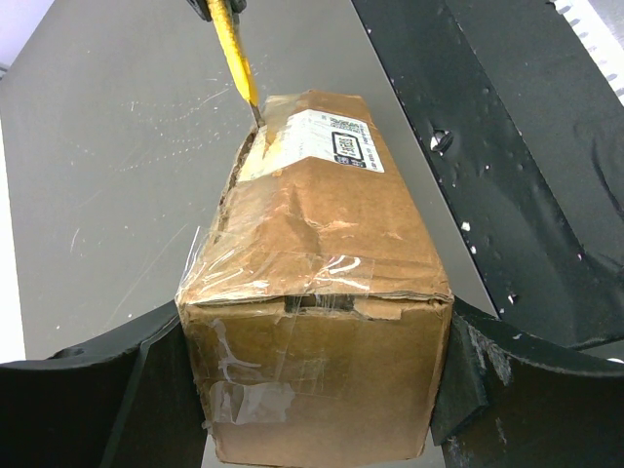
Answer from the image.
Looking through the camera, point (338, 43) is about 340 mm away.
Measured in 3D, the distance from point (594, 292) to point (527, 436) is 205 mm.
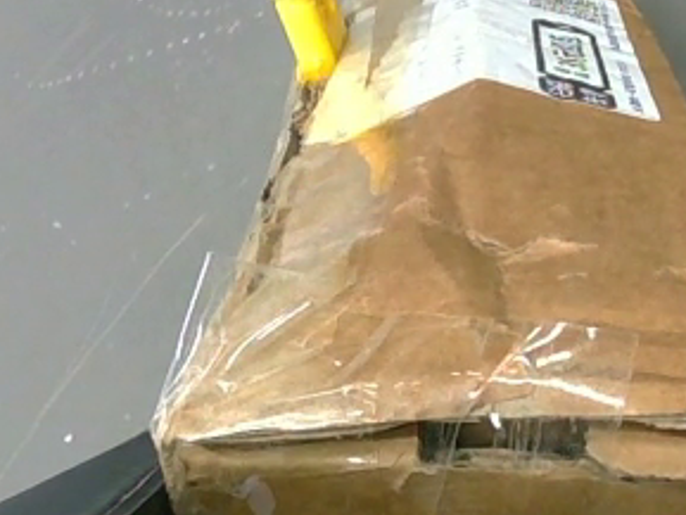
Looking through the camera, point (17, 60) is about 569 mm away.
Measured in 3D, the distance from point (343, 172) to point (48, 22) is 459 mm.
